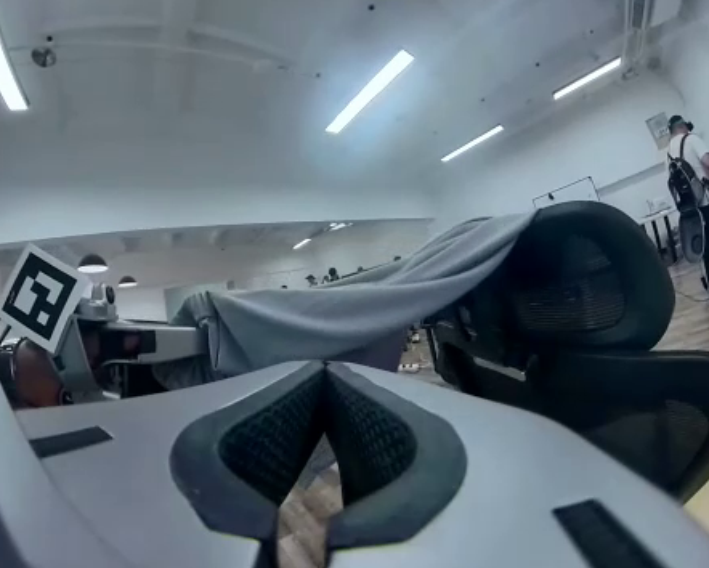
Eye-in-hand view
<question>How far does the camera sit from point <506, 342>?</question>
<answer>Approx. 0.28 metres.</answer>
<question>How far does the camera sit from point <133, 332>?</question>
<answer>Approx. 0.16 metres.</answer>
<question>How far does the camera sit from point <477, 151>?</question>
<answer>Approx. 4.49 metres.</answer>
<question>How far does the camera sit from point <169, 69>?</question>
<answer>Approx. 1.53 metres.</answer>
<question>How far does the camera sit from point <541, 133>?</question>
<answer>Approx. 3.47 metres.</answer>
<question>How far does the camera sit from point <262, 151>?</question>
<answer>Approx. 3.38 metres.</answer>
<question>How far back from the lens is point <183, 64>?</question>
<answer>Approx. 1.55 metres.</answer>
